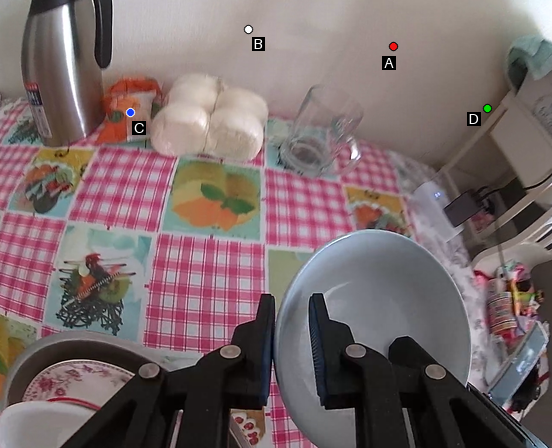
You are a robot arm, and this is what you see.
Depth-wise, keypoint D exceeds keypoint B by 8.3 cm.
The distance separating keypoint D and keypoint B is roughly 54.7 cm.
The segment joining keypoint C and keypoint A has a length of 44.0 cm.
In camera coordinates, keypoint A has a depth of 35.4 cm.
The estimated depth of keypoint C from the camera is 30.4 cm.
